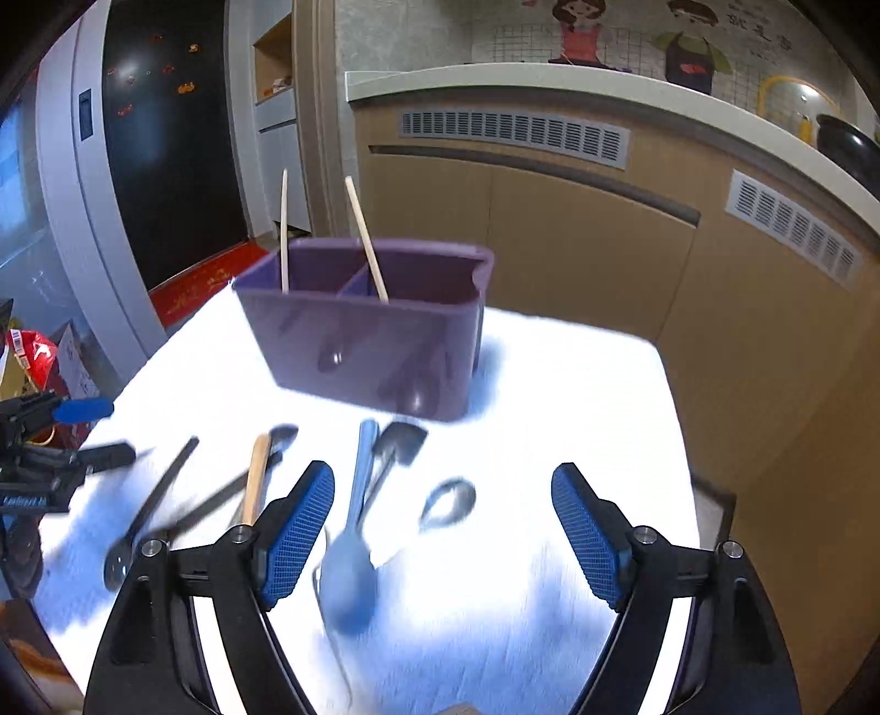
<question>Which half of the picture would contain the red doormat, left or right, after a flip that keeps the left and right edges where they are?</question>
<answer>Left.</answer>
<question>Were the photo reflected across its horizontal midline, where would the red doormat end up, right or left?</question>
<answer>Left.</answer>
